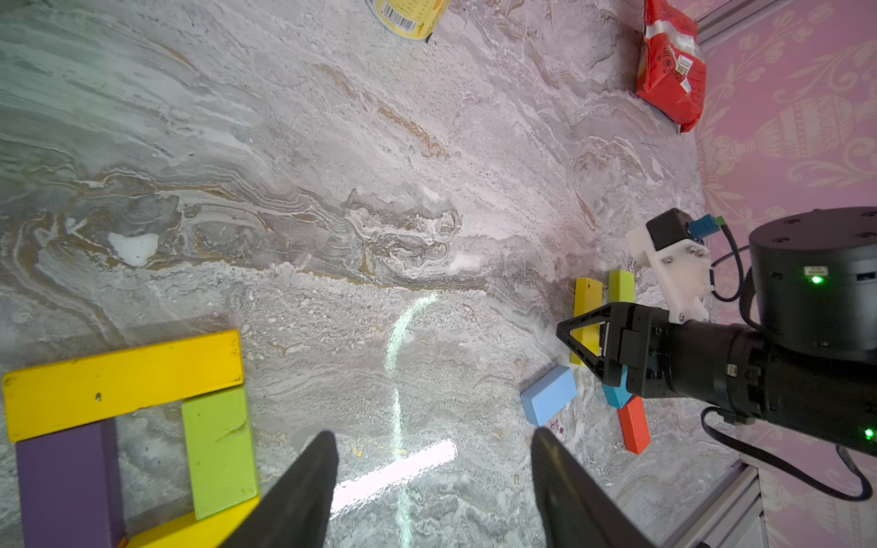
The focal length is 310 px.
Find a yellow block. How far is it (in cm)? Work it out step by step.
Location: (98, 385)
Opposite edges: (115, 352), (130, 412)
Size in the image = sqrt((130 - 115)**2 + (412 - 352)**2) = 62 px
Actual size ~ 3.0 cm
Distance = focal length * actual size / size in the image = 310 * 3.0 / 62 = 15.0 cm
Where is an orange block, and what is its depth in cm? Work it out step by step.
Location: (631, 413)
Opposite edges: (629, 401), (641, 453)
Size in the image = sqrt((641 - 629)**2 + (453 - 401)**2) = 53 px
Actual size ~ 6.1 cm
Distance = focal length * actual size / size in the image = 310 * 6.1 / 53 = 35.7 cm
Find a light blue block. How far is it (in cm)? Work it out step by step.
Location: (552, 392)
Opposite edges: (525, 414), (573, 377)
Size in the image = sqrt((573 - 525)**2 + (414 - 377)**2) = 61 px
Actual size ~ 6.3 cm
Distance = focal length * actual size / size in the image = 310 * 6.3 / 61 = 32.0 cm
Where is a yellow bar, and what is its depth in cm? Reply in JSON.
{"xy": [589, 288], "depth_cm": 33.9}
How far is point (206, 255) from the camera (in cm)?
18.9
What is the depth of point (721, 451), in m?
0.488
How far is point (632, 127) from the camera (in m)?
0.433
